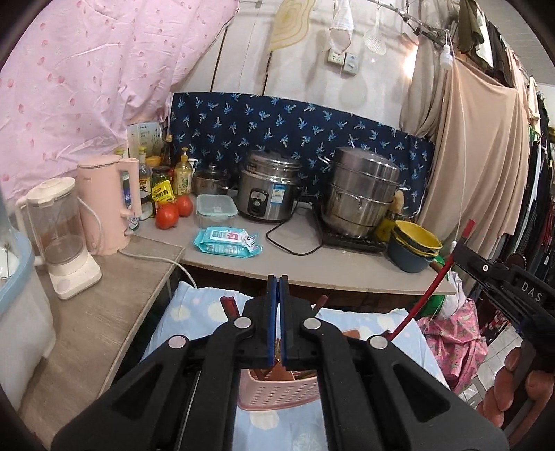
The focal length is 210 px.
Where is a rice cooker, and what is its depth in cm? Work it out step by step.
Pixel: (271, 191)
Edges: (239, 183), (296, 191)
Apparent size = sqrt((296 - 239)**2 + (191 - 183)**2) = 58 px
Real size ~ 22.9 cm
Distance = focal length * real size / apparent size = 210 * 22.9 / 58 = 82.9 cm
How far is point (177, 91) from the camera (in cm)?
91.7
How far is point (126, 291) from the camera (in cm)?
35.8
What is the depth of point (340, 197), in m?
0.74
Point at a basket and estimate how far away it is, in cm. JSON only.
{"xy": [278, 392], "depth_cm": 22.1}
